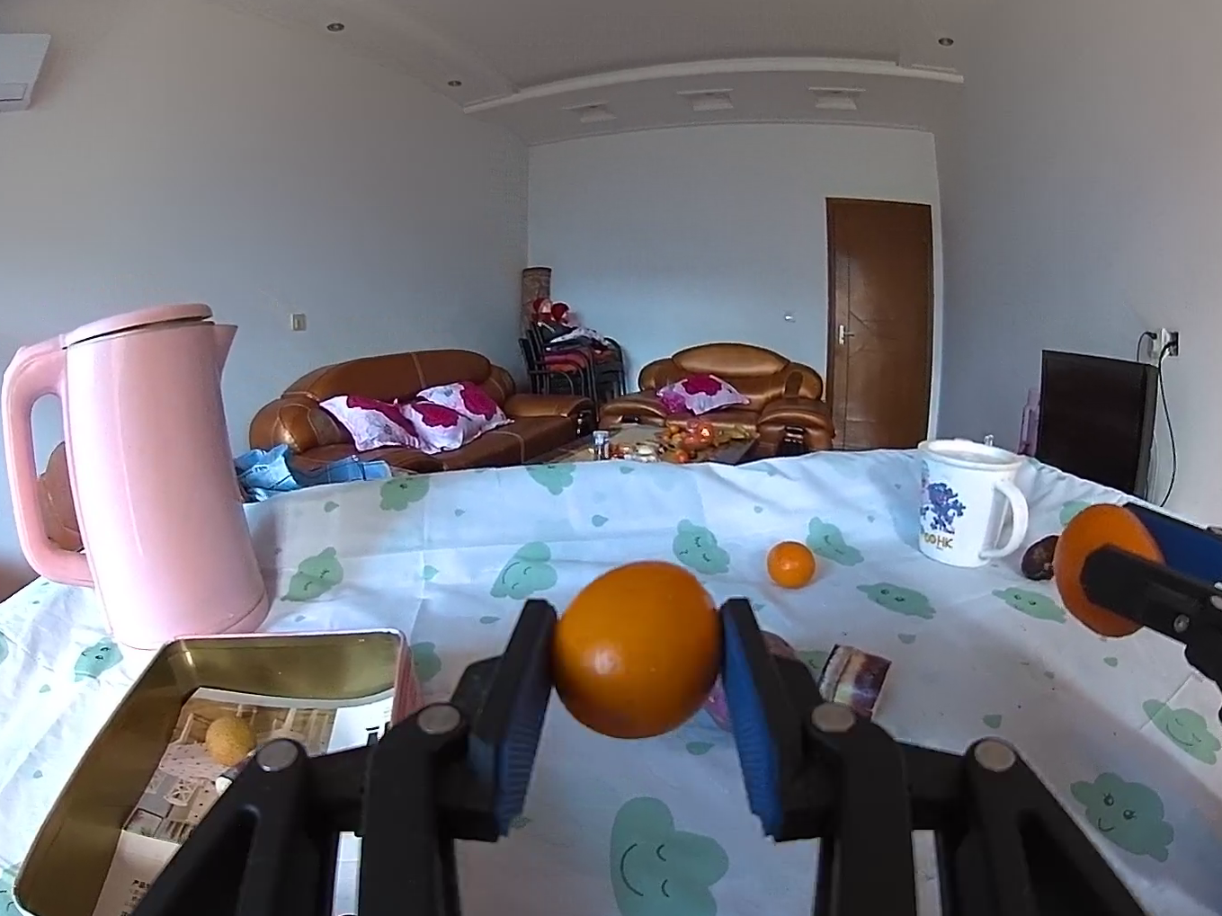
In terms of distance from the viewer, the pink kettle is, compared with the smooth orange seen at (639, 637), farther.
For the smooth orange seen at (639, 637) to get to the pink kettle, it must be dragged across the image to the left.
